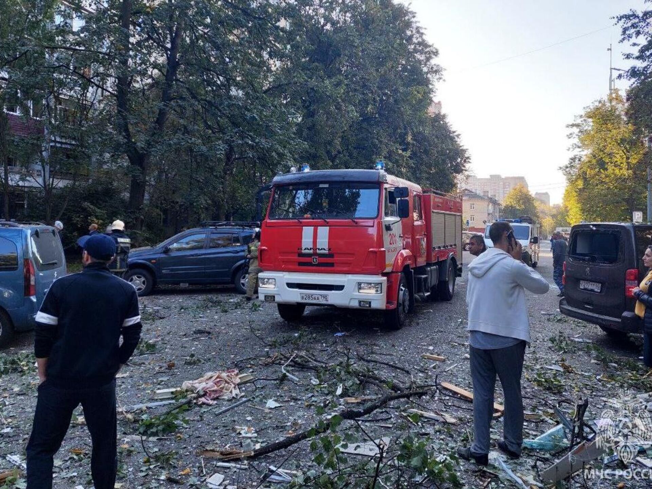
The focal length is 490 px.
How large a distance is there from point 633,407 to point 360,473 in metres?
3.50

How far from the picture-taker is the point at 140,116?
55.6 feet

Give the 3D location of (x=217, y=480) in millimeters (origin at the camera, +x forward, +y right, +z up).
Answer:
(3746, -824, -1794)

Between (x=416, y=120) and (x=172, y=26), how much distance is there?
52.3ft

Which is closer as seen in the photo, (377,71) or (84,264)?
(84,264)

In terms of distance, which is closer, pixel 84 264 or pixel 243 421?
pixel 84 264

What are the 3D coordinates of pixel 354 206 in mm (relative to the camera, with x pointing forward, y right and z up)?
(8273, 476, 641)

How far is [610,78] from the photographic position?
40156 mm

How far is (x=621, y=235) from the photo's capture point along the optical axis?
299 inches

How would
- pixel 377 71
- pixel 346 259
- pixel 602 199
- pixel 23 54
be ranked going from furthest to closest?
1. pixel 602 199
2. pixel 377 71
3. pixel 23 54
4. pixel 346 259

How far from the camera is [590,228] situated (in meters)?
8.25

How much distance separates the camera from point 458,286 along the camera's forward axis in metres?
16.5

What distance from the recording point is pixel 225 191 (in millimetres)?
20672

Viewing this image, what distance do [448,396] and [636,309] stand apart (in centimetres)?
290

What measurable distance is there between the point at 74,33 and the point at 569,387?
1666 centimetres

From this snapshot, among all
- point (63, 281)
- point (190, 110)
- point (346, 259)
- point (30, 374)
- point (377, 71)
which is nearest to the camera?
point (63, 281)

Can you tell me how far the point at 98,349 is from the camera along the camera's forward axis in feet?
10.4

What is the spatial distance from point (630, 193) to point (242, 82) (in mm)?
27008

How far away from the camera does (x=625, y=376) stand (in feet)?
21.2

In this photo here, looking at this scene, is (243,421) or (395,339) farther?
(395,339)

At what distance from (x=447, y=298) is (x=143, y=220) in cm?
1457

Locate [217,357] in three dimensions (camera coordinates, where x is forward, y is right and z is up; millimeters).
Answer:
(7223, -1594, -1648)

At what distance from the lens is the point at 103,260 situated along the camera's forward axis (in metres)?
3.27
